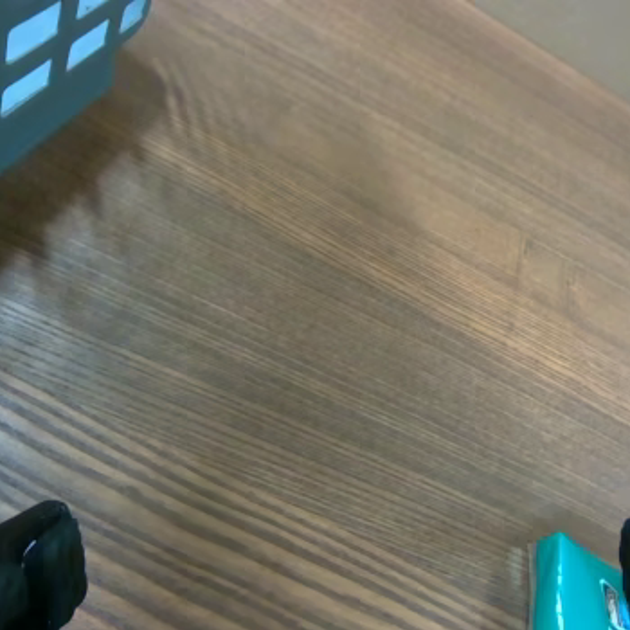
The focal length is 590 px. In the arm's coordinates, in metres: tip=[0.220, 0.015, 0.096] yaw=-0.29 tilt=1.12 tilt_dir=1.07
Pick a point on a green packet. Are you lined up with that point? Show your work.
Green packet: at (578, 614)
Where the gripper would land if it went straight down: (211, 626)
Error right in the picture ≈ 0.127 m
Error up in the picture ≈ 0.010 m
Picture right, in the arm's axes = (cos(yaw), sin(yaw)) = (cos(-0.29), sin(-0.29)) = (0.958, -0.286)
Picture up, in the arm's axes = (-sin(yaw), cos(yaw)) = (0.286, 0.958)
Move = error right × picture right + error up × picture up = 0.127 × (0.958, -0.286) + 0.010 × (0.286, 0.958) = (0.125, -0.027) m
New position = tip + move = (0.220, 0.015) + (0.125, -0.027) = (0.345, -0.012) m
Length of the move = √(0.125² + (-0.027)²) = 0.128 m
Lined up (within 0.02 m)? 0.128 ≥ 0.02, so no
